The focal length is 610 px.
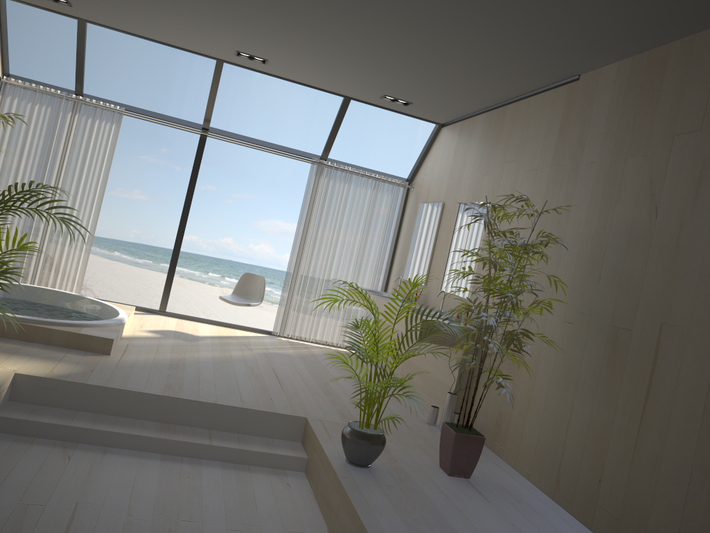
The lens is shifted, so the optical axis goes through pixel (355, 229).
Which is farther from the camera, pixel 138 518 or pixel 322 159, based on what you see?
pixel 322 159

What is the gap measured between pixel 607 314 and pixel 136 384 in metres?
2.98

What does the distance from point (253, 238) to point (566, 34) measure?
1408cm

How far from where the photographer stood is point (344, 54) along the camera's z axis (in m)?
5.14

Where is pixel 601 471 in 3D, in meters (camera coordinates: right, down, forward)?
(1.33, 1.30, 3.31)

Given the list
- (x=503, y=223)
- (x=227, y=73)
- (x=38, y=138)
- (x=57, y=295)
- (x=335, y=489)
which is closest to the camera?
(x=335, y=489)

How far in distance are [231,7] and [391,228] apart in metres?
3.40

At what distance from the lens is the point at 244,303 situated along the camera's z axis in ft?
20.7

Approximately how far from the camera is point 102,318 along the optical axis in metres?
5.78

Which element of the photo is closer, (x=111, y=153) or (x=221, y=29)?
(x=221, y=29)

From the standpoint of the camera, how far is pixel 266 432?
4092mm

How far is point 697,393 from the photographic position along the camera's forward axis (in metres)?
2.83

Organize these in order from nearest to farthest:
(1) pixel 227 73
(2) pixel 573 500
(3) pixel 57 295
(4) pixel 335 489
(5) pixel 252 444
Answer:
(4) pixel 335 489 < (2) pixel 573 500 < (5) pixel 252 444 < (3) pixel 57 295 < (1) pixel 227 73

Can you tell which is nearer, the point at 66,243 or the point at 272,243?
the point at 66,243

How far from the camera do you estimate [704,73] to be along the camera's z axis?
324cm

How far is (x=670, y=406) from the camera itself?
2.96 metres

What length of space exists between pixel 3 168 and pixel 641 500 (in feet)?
20.5

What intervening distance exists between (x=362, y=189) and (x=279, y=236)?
10259 millimetres

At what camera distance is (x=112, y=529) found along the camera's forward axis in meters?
2.73

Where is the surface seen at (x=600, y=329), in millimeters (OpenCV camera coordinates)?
(1429, 579, 3568)

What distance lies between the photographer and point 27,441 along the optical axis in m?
3.43

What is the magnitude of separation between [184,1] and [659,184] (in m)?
3.61

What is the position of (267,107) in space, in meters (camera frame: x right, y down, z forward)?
(-2.45, -3.42, 17.16)
